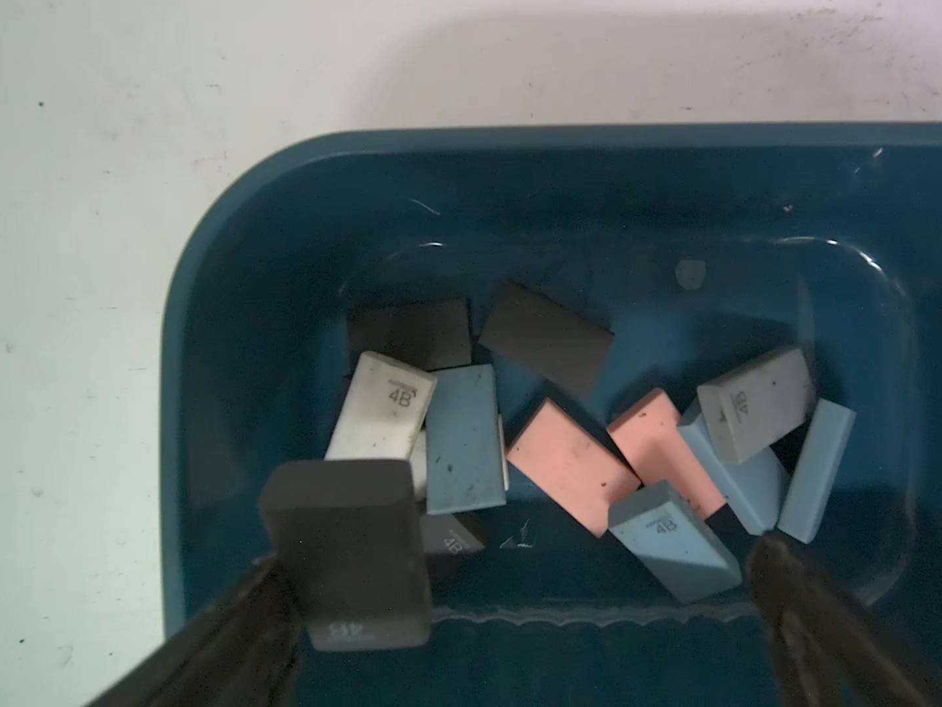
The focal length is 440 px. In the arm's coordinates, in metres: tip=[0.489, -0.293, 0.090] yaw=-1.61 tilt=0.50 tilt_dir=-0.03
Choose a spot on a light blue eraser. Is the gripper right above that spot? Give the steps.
Light blue eraser: pixel (464, 439)
Where the gripper would land: (536, 462)
Error right in the picture ≈ -0.024 m
Error up in the picture ≈ 0.011 m
Picture right, in the arm's axes = (cos(yaw), sin(yaw)) = (cos(-1.61), sin(-1.61)) = (-0.039, -0.999)
Picture up, in the arm's axes = (-sin(yaw), cos(yaw)) = (0.999, -0.039)
Move = error right * picture right + error up * picture up = -0.024 * (-0.039, -0.999) + 0.011 * (0.999, -0.039) = (0.012, 0.024) m
Target = tip + move = (0.489, -0.293) + (0.012, 0.024) = (0.501, -0.269) m
Distance to move = sqrt(0.012^2 + 0.024^2) = 0.027 m
Lined up (within 0.02 m)? 0.027 >= 0.02, so no
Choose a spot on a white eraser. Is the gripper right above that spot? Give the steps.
White eraser: pixel (382, 409)
Where the gripper would land: (536, 462)
Error right in the picture ≈ -0.049 m
Error up in the picture ≈ 0.022 m
Picture right, in the arm's axes = (cos(yaw), sin(yaw)) = (cos(-1.61), sin(-1.61)) = (-0.039, -0.999)
Picture up, in the arm's axes = (-sin(yaw), cos(yaw)) = (0.999, -0.039)
Move = error right * picture right + error up * picture up = -0.049 * (-0.039, -0.999) + 0.022 * (0.999, -0.039) = (0.024, 0.048) m
Target = tip + move = (0.489, -0.293) + (0.024, 0.048) = (0.513, -0.245) m
Distance to move = sqrt(0.024^2 + 0.048^2) = 0.054 m
Lined up (within 0.02 m)? 0.054 >= 0.02, so no
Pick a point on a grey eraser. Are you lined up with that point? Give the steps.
Grey eraser: pixel (753, 402)
Where the gripper would land: (536, 462)
Error right in the picture ≈ 0.072 m
Error up in the picture ≈ 0.023 m
Picture right, in the arm's axes = (cos(yaw), sin(yaw)) = (cos(-1.61), sin(-1.61)) = (-0.039, -0.999)
Picture up, in the arm's axes = (-sin(yaw), cos(yaw)) = (0.999, -0.039)
Move = error right * picture right + error up * picture up = 0.072 * (-0.039, -0.999) + 0.023 * (0.999, -0.039) = (0.020, -0.073) m
Target = tip + move = (0.489, -0.293) + (0.020, -0.073) = (0.509, -0.366) m
Distance to move = sqrt(0.020^2 + (-0.073)^2) = 0.076 m
Lined up (within 0.02 m)? 0.076 >= 0.02, so no
